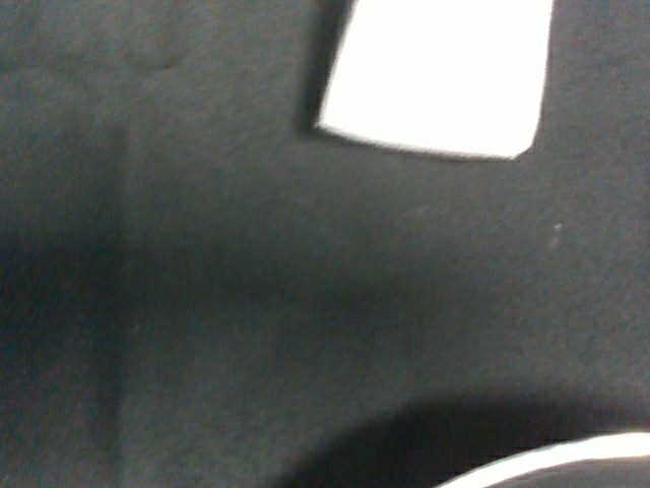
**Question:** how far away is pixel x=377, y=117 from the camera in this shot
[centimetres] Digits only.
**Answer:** 17.5

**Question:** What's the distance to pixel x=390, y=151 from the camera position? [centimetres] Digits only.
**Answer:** 18.8

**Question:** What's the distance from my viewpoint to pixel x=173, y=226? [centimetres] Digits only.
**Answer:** 18.9

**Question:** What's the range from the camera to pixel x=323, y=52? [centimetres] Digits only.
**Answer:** 18.9

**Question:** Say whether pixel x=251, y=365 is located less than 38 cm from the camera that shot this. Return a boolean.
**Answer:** True

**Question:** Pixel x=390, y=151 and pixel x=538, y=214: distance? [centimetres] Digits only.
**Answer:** 4.8

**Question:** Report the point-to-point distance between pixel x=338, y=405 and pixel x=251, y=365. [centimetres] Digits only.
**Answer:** 2.9

